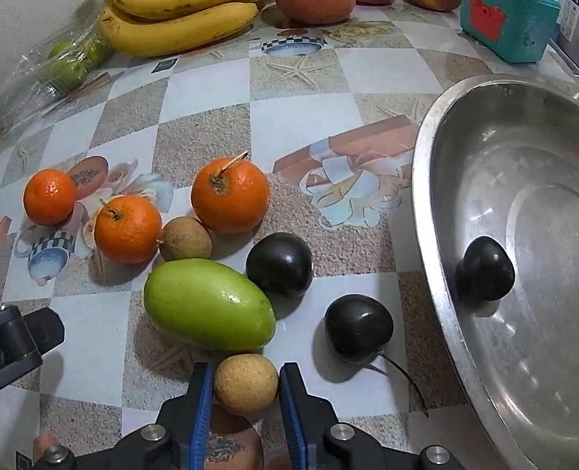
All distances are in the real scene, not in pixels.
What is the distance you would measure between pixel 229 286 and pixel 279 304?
0.033 meters

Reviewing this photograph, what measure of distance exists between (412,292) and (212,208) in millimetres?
96

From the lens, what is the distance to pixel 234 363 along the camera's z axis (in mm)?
110

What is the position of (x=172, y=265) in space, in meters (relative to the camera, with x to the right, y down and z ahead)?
(-0.046, 0.012, 0.120)

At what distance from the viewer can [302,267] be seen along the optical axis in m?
0.127

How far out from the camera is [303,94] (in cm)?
20.0

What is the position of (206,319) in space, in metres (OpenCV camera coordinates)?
(-0.030, 0.031, 0.111)

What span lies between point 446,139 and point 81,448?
0.807 feet

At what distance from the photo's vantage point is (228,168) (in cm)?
13.9

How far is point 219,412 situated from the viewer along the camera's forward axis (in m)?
0.120

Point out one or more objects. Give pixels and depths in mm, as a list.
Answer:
- dark plum (358,327): 114 mm
- green mango (209,305): 111 mm
- steel pan (425,193): 120 mm
- bench (201,103): 210 mm
- small tan round fruit (246,383): 105 mm

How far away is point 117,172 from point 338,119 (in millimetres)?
149

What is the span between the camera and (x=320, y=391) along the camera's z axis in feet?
0.396

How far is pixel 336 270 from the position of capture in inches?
5.68

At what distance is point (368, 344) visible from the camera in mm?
112

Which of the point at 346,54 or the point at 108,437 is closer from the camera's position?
the point at 108,437

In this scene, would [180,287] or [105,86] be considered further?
[105,86]

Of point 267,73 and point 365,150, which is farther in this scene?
point 267,73
